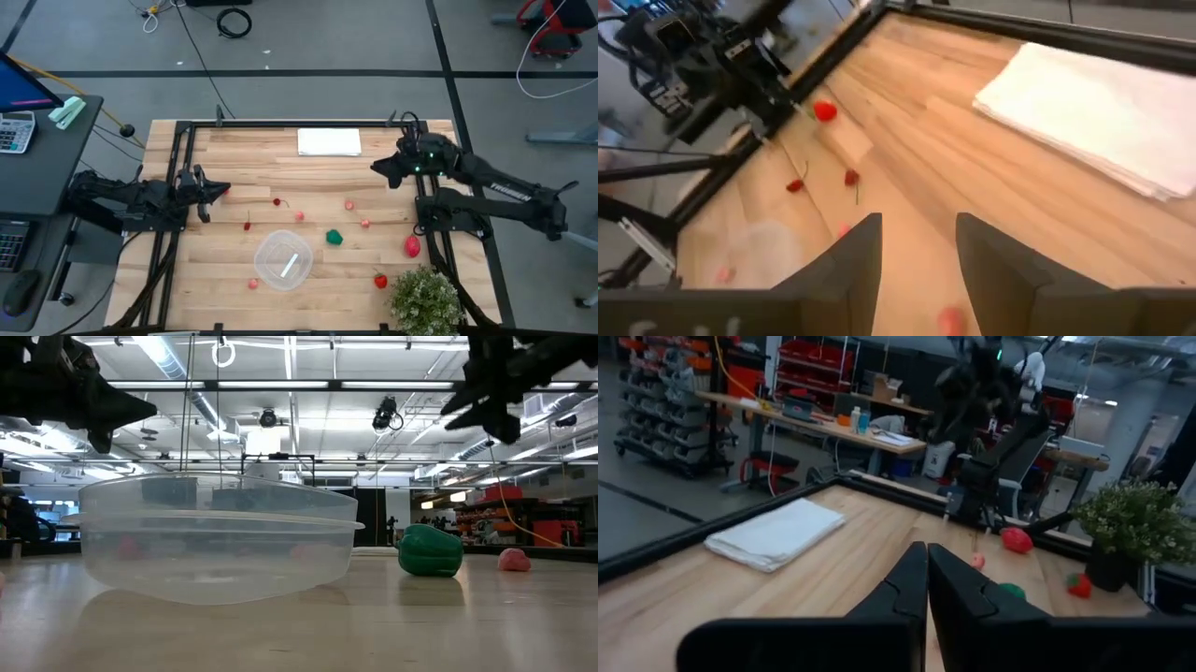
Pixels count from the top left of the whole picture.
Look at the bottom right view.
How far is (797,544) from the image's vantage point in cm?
47.9

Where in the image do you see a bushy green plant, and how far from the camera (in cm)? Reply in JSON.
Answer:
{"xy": [1135, 518], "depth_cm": 52.7}

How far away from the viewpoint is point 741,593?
0.365 m

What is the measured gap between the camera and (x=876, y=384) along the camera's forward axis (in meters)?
4.405

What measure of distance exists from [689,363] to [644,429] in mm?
839

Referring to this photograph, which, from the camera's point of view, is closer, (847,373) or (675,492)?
(675,492)

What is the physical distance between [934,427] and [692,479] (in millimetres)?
3081

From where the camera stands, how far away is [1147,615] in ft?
1.794

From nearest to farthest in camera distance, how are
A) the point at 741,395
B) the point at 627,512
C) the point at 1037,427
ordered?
1. the point at 1037,427
2. the point at 627,512
3. the point at 741,395

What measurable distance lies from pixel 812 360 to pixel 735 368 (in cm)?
171.5

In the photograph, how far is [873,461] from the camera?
2.689m

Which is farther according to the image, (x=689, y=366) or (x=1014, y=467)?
(x=689, y=366)

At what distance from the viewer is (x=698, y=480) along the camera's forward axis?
2870 millimetres

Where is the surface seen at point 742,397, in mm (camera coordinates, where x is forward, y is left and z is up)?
(2863, 1486, 1050)

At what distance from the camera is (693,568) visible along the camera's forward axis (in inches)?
15.11

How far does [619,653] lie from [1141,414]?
534.0 centimetres

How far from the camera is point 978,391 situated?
53.2 centimetres

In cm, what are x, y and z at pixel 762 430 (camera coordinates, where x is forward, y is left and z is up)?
(311.5, 141.9, 79.1)
